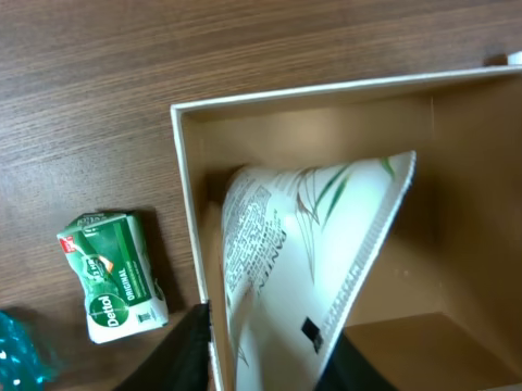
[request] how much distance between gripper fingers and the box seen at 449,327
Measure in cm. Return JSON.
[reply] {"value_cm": 24.1}
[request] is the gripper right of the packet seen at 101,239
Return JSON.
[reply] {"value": true}
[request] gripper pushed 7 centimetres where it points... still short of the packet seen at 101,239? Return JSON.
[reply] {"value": true}
